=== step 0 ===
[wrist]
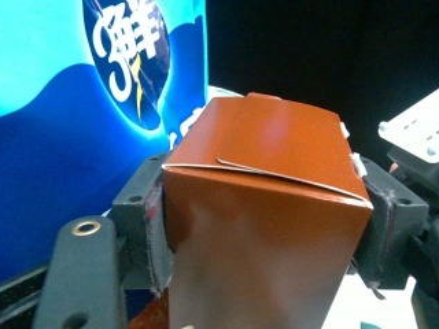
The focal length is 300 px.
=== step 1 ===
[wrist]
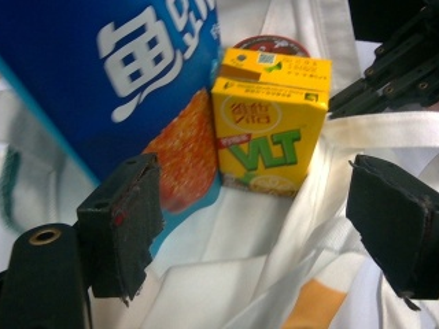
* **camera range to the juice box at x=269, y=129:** 17.9 centimetres.
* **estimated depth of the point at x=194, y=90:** 16.1 centimetres.
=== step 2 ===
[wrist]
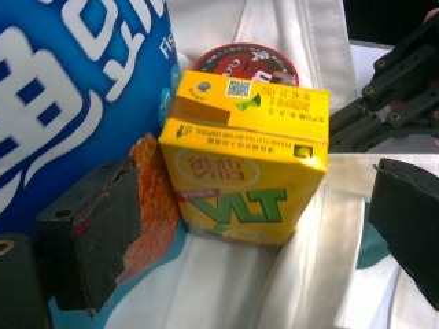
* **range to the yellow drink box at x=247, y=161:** 11.2 centimetres.
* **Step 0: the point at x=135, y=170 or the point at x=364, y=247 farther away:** The point at x=135, y=170.
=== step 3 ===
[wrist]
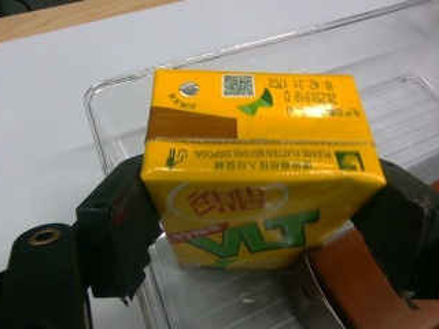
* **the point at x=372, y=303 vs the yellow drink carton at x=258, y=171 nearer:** The yellow drink carton at x=258, y=171.
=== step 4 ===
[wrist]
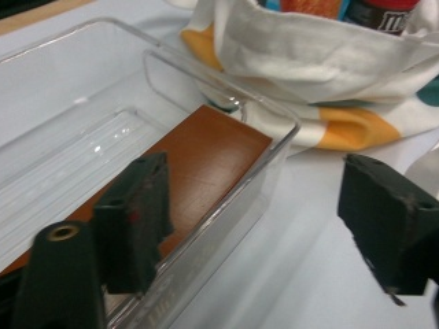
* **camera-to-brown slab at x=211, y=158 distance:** 15.1 centimetres.
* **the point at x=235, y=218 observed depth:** 17.0 centimetres.
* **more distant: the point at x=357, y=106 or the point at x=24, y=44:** The point at x=24, y=44.
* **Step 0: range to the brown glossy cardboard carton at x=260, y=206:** 7.7 centimetres.
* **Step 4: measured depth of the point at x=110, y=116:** 25.4 centimetres.
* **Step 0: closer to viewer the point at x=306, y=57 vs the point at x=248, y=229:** The point at x=248, y=229.
